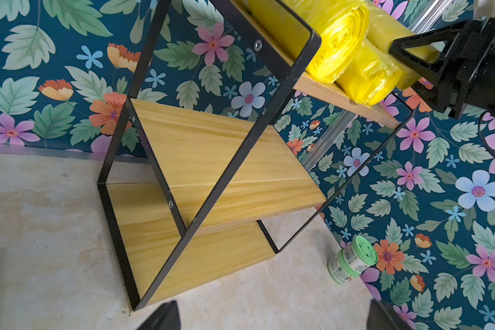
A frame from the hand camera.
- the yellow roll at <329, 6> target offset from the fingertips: 0.035 metres to the right, 0.104 metres up and 0.137 metres forward
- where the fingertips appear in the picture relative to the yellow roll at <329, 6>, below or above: below
